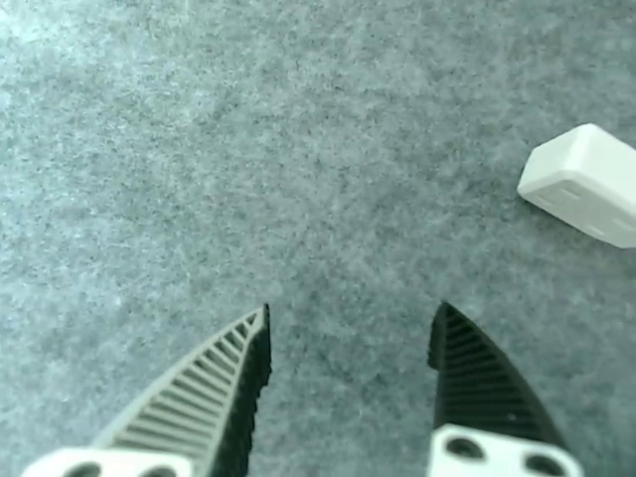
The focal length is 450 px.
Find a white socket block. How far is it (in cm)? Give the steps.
Location: (587, 183)
Endpoints: (569, 224), (616, 138)
Span in the image = √((616 - 569)² + (224 - 138)²) = 98 px
Real span ≈ 3.4 cm
Distance from the camera = focal length · real span / span in the image = 450 · 3.4 / 98 = 15.6 cm
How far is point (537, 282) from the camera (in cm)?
16.7
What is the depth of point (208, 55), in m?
0.174
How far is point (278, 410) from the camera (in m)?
0.154
